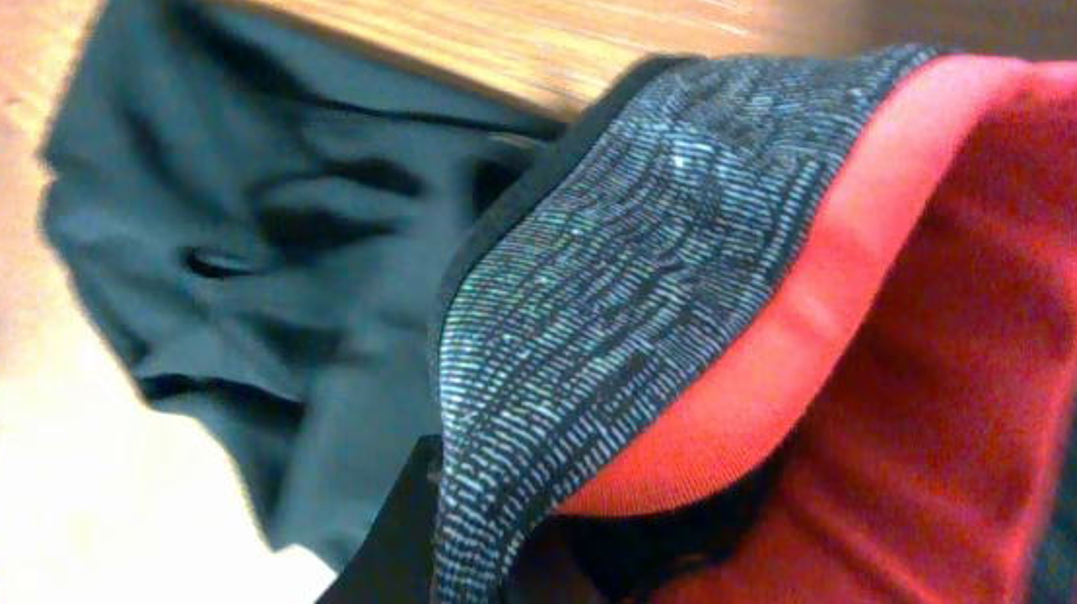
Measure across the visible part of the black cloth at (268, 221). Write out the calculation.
True span ≈ 17.2 cm
Edges: (189, 414), (342, 42)
Apparent span = √((342 - 189)² + (414 - 42)²) = 402 px
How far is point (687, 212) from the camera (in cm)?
9.4
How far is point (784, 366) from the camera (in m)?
0.08
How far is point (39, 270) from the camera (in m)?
0.36
